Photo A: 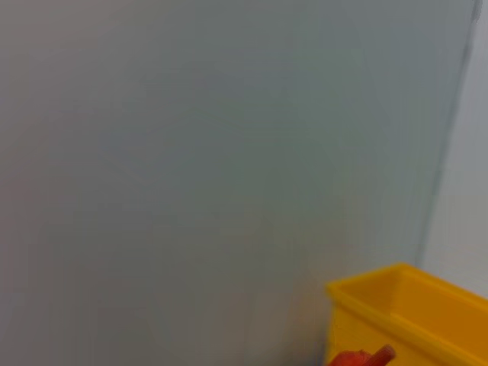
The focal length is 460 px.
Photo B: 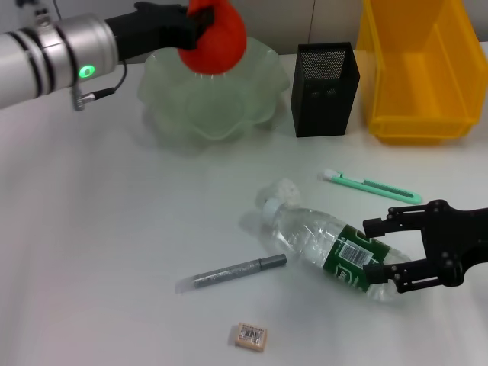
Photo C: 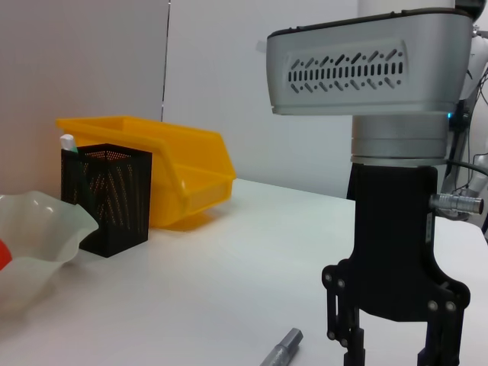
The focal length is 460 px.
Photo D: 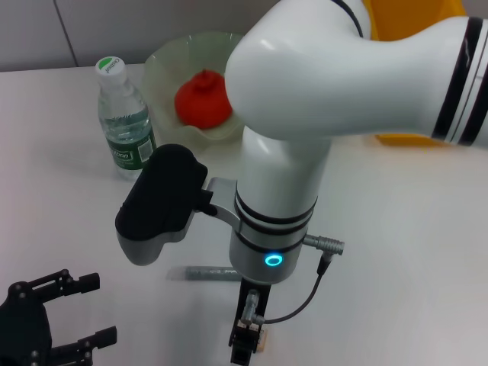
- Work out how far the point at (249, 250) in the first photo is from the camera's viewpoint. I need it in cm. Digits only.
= 42.4
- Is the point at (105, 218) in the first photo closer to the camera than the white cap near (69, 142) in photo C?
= Yes
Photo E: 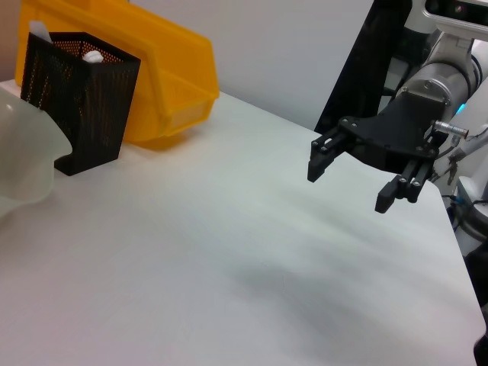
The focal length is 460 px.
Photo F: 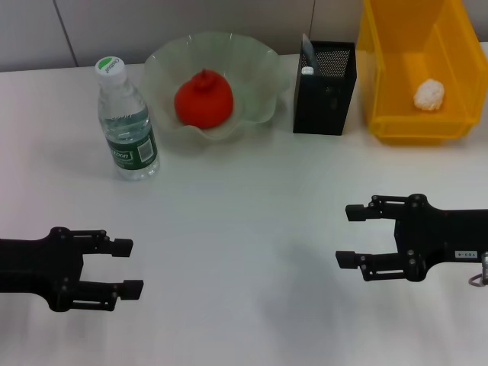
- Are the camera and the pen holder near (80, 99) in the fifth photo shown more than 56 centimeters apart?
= No
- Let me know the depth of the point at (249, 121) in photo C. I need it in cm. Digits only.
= 93.5
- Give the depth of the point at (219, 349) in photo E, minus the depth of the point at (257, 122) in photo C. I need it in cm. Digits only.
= -61.8
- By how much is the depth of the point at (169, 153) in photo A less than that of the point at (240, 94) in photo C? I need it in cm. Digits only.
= 59.6
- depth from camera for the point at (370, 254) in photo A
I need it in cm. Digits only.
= 60.7
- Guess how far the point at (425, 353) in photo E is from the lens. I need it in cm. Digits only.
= 38.6
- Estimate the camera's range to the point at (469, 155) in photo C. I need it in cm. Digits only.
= 238.1
